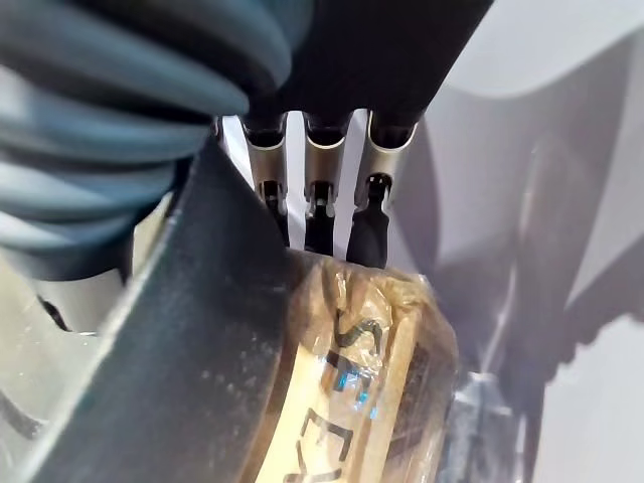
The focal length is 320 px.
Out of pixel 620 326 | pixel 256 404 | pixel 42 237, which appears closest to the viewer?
pixel 42 237

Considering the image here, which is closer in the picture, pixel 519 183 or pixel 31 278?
pixel 31 278

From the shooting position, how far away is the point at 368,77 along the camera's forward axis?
7.9cm

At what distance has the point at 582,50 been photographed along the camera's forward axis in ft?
0.62

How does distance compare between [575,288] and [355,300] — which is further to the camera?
[575,288]

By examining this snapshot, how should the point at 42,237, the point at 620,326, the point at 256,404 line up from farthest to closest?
the point at 620,326, the point at 256,404, the point at 42,237

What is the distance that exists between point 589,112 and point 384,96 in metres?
0.20

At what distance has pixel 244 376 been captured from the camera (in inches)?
3.42

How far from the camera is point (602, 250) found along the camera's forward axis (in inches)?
8.21

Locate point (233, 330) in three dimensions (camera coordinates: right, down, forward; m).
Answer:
(-0.019, 0.019, 0.081)

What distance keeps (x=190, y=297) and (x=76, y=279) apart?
24 millimetres

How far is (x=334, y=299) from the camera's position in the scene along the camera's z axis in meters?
0.12

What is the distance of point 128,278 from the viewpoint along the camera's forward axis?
0.07 metres

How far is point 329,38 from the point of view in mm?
67

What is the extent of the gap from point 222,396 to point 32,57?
2.93 inches

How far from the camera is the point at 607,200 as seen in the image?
202 millimetres

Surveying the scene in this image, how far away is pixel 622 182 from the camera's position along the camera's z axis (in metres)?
0.20

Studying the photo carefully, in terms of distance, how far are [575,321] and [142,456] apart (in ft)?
0.91

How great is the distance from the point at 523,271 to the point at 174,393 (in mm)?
266

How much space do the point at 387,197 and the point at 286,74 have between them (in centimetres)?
7.1

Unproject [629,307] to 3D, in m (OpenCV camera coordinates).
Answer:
(0.211, 0.033, 0.206)

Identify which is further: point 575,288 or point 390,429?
point 575,288

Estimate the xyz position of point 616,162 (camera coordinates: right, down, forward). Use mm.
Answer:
(191, -58, 195)
